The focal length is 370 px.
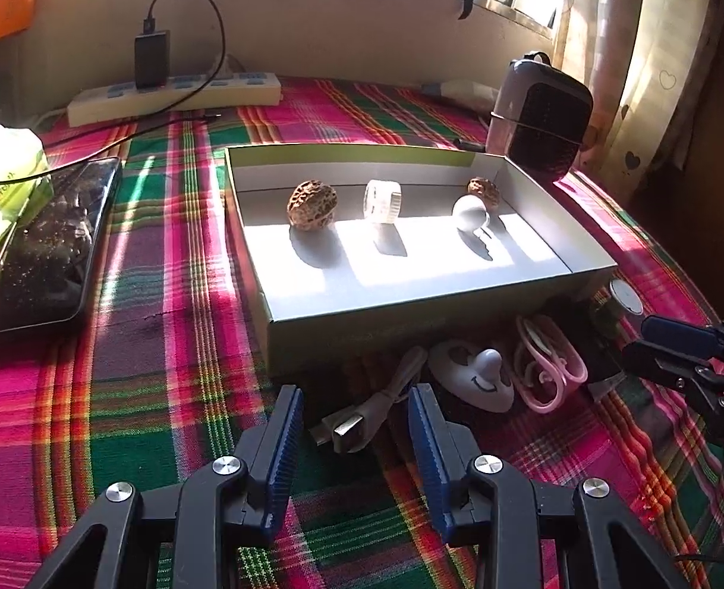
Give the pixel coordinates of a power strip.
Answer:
(177, 92)

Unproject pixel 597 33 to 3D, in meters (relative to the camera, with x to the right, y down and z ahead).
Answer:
(0.375, -0.415, 0.378)

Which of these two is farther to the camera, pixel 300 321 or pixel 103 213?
pixel 103 213

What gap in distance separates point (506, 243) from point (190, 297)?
219 mm

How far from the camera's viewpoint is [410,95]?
0.530m

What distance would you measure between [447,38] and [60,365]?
2.220 feet

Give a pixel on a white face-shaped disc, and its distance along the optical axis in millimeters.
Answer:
[475,373], 145 millimeters

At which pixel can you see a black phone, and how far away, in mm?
(50, 248), 152 mm

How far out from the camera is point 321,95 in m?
0.440

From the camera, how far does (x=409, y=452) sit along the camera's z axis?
138mm

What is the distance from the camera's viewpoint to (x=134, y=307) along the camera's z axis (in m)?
0.155

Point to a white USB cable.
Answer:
(368, 412)

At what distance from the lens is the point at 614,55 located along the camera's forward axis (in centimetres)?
37.4

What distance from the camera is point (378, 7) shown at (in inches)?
17.31

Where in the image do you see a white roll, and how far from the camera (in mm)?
(383, 201), 220 mm

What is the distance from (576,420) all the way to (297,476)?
0.145 meters

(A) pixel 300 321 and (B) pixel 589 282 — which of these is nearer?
(A) pixel 300 321

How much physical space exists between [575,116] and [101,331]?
450mm

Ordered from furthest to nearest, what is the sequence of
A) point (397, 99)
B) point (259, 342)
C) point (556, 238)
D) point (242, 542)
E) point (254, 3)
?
point (397, 99)
point (254, 3)
point (556, 238)
point (259, 342)
point (242, 542)

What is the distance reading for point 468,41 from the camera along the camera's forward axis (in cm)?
52.6

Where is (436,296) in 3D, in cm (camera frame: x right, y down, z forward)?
(3.0, 0.1, 14.8)

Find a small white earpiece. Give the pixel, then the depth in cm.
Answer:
(470,213), 24.3 cm

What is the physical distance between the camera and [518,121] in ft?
1.052
